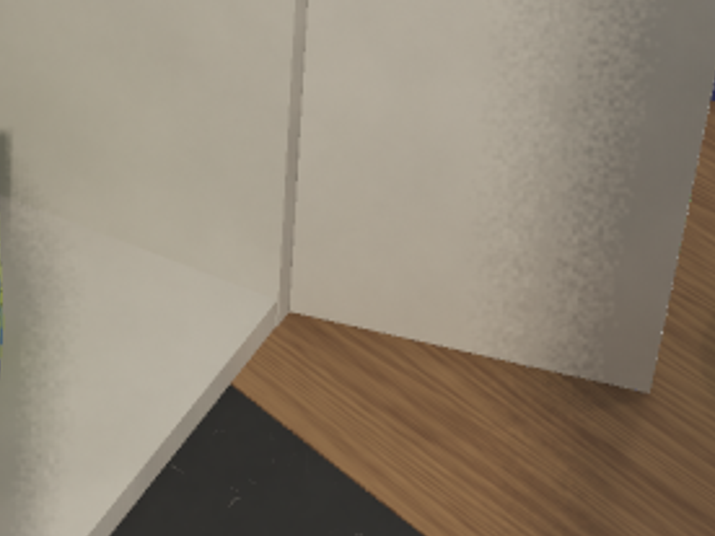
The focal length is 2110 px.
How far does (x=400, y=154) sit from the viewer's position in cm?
70.2

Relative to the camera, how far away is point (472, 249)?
2.361ft

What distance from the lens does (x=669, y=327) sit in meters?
0.771

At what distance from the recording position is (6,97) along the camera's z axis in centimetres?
75.2

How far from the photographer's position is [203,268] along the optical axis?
75.7cm
